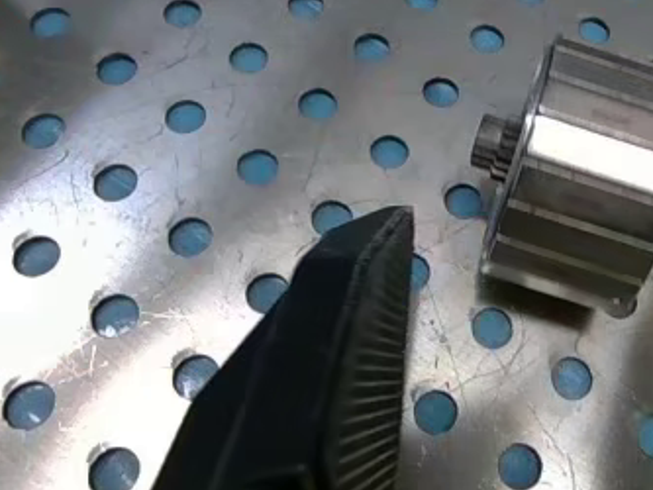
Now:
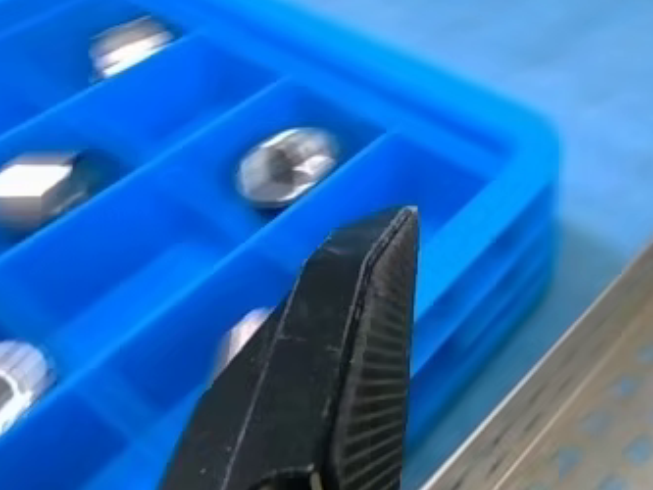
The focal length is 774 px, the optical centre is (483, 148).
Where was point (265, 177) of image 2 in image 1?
out of view
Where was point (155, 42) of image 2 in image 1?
out of view
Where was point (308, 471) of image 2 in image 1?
on the gripper
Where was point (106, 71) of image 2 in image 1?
out of view
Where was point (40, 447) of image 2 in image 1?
out of view
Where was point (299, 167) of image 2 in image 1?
out of view
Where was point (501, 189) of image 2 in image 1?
out of view
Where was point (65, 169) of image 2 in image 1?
out of view
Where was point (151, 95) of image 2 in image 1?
out of view
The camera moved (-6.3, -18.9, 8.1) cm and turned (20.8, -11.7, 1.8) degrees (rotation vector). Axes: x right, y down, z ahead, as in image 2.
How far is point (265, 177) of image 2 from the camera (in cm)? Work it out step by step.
Match in image 1: out of view, so can't triangulate
Depth ≈ 24.3 cm
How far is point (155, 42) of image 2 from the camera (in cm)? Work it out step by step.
Match in image 1: out of view, so can't triangulate
Depth ≈ 29.3 cm
